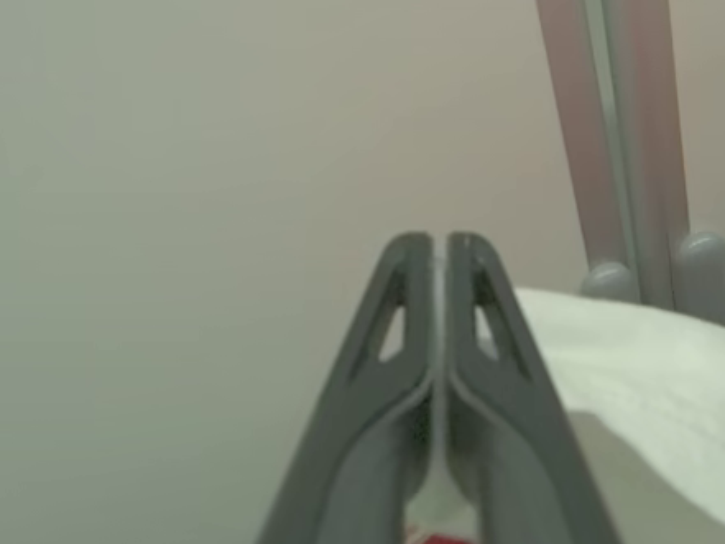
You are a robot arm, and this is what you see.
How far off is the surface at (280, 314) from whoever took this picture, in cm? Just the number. 50.4
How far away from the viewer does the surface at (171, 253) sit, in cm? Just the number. 46.9
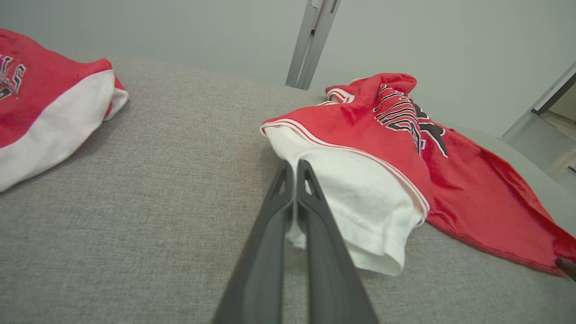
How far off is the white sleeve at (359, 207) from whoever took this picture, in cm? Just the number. 14.8
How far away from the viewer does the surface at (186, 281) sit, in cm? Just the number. 13.2
